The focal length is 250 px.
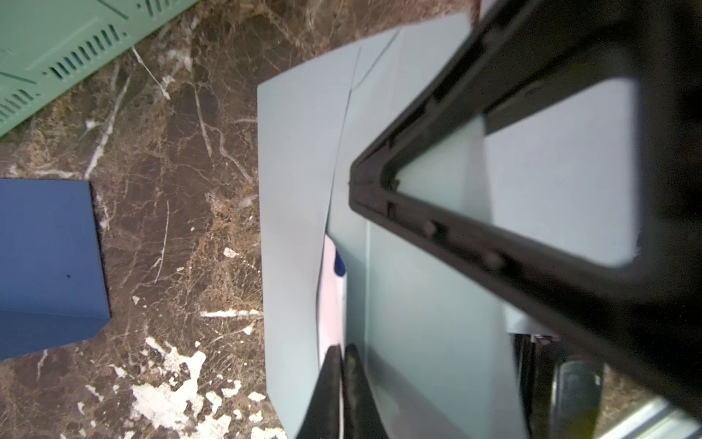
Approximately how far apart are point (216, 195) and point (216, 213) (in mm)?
12

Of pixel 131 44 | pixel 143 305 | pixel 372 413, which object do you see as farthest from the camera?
pixel 143 305

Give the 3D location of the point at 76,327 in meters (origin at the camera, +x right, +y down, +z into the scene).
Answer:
(-0.231, 0.088, 0.212)

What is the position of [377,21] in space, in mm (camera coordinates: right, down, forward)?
(22, -117, 155)

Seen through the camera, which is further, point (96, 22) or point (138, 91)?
point (138, 91)

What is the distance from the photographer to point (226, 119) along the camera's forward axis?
174 millimetres

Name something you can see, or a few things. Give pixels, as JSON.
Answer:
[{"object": "white letter paper", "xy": [330, 300]}]

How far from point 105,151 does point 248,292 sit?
147 mm

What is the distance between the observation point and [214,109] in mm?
173

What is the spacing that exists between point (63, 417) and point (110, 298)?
5.51 inches

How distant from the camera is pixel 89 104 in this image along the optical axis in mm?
180

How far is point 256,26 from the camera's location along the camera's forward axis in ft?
0.530

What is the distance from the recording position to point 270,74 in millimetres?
166

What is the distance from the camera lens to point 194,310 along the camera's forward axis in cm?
20.2

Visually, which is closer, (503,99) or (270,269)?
(503,99)

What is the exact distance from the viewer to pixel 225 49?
0.544 feet

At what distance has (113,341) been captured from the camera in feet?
0.704

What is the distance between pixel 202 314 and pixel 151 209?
0.087 meters
